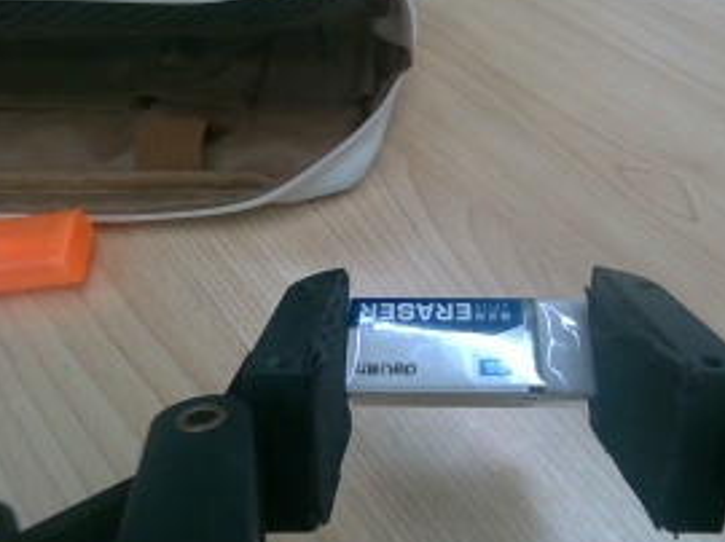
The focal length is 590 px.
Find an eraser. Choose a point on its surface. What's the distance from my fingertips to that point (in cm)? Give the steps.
Where the fingertips would meet: at (464, 315), depth: about 11.2 cm
Eraser: at (460, 350), depth: about 8.8 cm
Ahead = object depth - fingertip depth = 8.8 - 11.2 = -2.4 cm
Right of the fingertips: about -0.2 cm
Down from the fingertips: about 0.4 cm
Distance = sqrt(ahead^2 + right^2 + down^2) = sqrt((-2.4)^2 + (-0.2)^2 + 0.4^2) = 2.4 cm
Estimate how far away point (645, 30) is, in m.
0.240
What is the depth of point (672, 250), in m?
0.186
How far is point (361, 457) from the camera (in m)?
0.158
